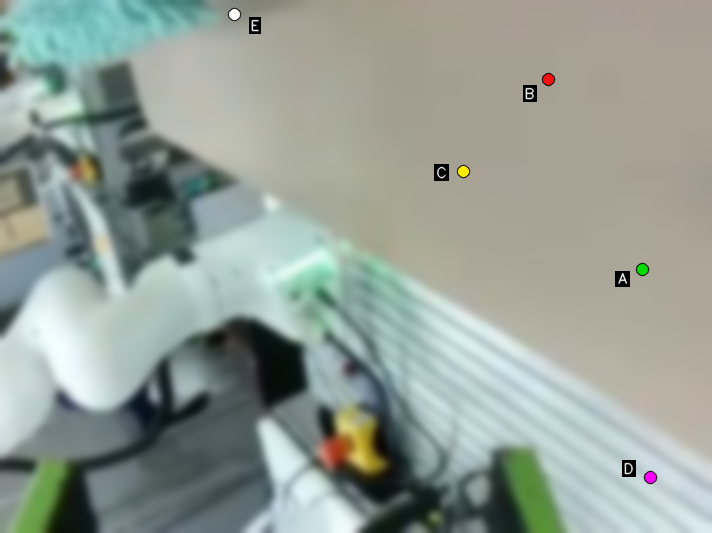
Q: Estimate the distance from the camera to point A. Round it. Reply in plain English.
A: The depth at point A is 0.32 m.
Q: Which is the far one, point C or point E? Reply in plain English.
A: When point C and point E are compared by camera distance, the farther is point E.
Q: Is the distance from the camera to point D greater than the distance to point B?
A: Yes
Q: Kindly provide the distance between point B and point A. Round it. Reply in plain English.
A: Between point B and point A, the distance is 0.10 m.
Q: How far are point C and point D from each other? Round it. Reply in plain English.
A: distance from point C to point D is roughly 0.34 m
